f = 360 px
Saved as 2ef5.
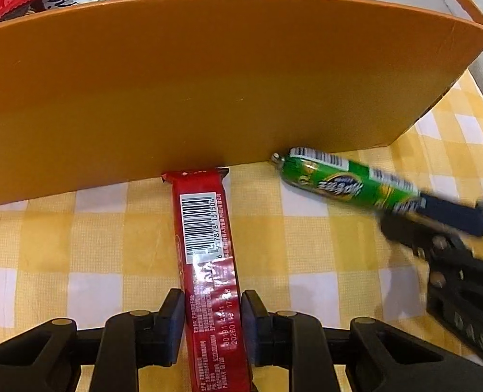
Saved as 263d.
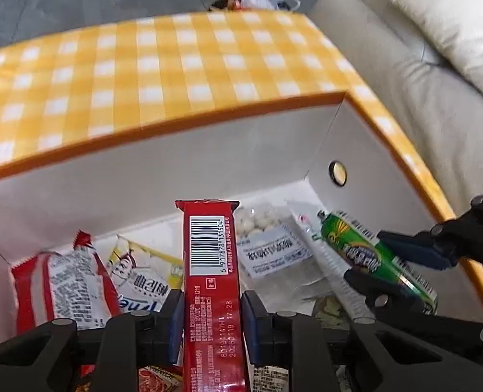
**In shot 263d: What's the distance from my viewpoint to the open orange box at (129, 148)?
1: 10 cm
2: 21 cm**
2

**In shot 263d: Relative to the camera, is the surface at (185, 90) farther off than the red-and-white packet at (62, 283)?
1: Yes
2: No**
1

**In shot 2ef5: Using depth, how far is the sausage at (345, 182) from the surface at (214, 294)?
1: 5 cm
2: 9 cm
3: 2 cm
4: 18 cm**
2

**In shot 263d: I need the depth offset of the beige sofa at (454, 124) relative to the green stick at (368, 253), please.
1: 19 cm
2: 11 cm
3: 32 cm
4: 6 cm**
3

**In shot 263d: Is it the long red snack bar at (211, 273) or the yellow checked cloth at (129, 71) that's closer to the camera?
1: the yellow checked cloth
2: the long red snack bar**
2

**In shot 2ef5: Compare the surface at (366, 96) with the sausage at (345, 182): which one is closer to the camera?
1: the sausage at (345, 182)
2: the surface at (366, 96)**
2

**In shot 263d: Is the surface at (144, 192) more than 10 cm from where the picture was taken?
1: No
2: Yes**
2

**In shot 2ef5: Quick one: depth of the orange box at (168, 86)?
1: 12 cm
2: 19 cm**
1

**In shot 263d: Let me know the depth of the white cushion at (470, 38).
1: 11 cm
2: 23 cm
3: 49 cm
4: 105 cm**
3

